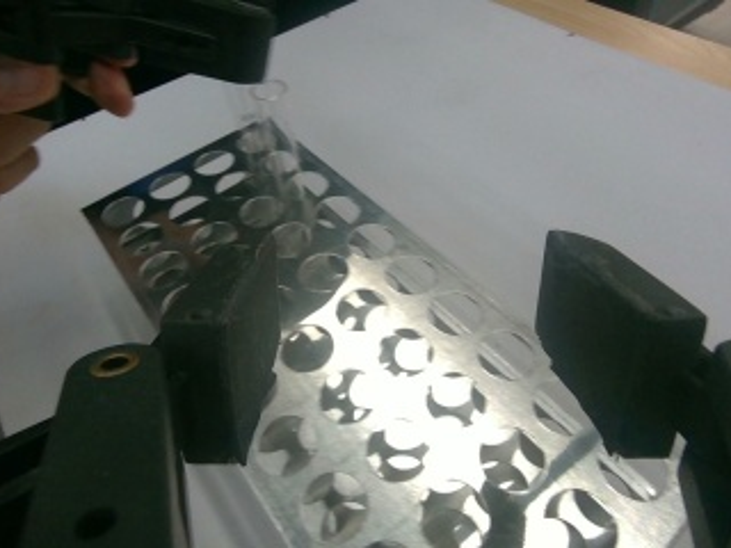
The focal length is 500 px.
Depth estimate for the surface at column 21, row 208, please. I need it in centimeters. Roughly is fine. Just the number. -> 34
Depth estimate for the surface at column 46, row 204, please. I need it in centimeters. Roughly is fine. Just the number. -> 34
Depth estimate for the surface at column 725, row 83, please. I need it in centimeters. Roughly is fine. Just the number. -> 39
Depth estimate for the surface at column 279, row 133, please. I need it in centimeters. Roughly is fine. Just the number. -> 22
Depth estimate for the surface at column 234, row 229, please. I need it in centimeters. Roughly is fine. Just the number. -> 21
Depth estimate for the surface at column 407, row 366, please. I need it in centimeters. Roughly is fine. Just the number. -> 16
